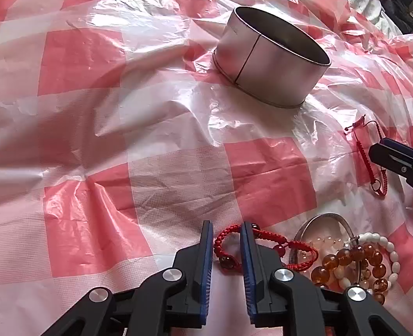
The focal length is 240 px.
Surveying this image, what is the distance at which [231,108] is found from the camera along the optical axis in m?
0.161

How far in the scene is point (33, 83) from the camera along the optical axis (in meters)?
0.110

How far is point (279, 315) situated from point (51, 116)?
14.1 cm

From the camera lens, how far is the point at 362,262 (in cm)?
13.2

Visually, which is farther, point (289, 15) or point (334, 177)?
point (289, 15)

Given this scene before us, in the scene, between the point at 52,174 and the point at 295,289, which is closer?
the point at 295,289

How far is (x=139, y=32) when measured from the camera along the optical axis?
158 mm

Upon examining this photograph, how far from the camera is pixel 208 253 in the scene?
9.4 centimetres

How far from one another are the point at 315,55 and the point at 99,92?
0.649ft

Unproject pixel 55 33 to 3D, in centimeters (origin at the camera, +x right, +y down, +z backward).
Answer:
(-10.7, -9.2, -12.3)

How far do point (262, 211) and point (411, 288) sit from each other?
16.5 centimetres

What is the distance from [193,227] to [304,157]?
9.1 centimetres

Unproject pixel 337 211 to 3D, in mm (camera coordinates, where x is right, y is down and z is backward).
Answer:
(94, 32, -154)

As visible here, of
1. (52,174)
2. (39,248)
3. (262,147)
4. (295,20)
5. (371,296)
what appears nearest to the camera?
(371,296)

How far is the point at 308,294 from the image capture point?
6.4 centimetres

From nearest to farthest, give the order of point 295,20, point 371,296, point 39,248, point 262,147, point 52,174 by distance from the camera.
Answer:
1. point 371,296
2. point 39,248
3. point 52,174
4. point 262,147
5. point 295,20

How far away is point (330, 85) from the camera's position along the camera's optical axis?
0.229 metres

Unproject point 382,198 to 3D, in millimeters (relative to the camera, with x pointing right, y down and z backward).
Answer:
(164, 28, -179)

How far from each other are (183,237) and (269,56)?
0.448 ft

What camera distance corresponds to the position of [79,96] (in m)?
0.122

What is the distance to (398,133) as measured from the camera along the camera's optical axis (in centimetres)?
25.1

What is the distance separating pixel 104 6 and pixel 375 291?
1.015ft

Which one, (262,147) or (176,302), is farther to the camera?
(262,147)
